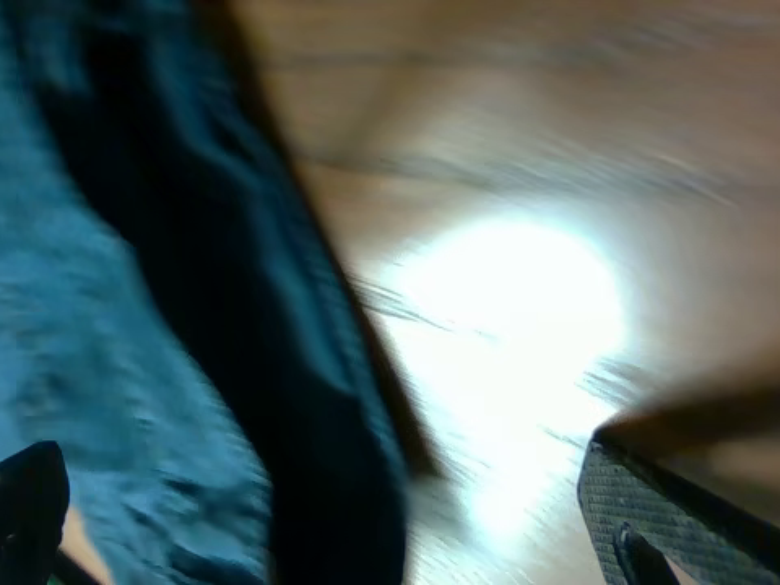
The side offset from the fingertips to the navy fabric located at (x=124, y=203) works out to 1.7 in to the left.
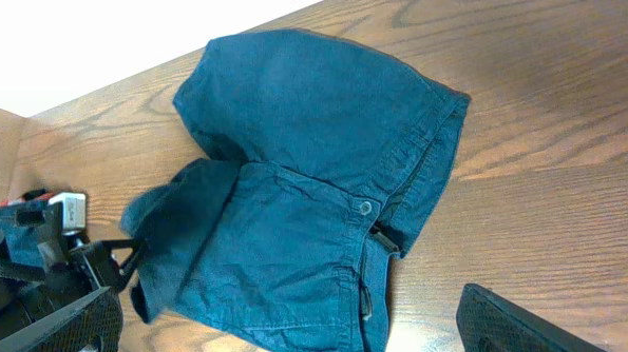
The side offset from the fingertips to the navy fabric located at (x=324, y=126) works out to 2.1 in to the right.
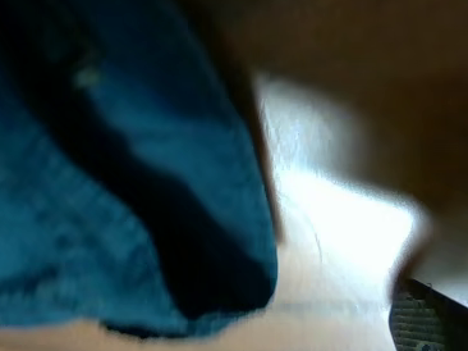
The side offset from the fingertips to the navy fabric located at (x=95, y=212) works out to 0.9 in to the left.
